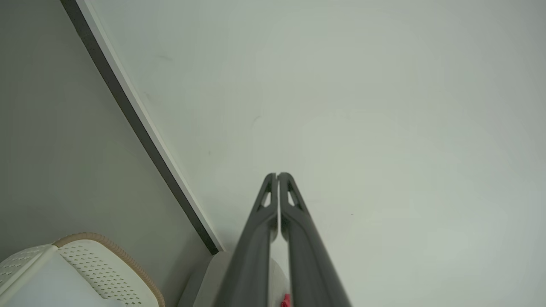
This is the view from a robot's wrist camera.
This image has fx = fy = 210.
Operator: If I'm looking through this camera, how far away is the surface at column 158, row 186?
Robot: 68.5 centimeters
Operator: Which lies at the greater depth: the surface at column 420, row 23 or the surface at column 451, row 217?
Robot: the surface at column 451, row 217
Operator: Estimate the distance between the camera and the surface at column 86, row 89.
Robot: 50.2 centimeters
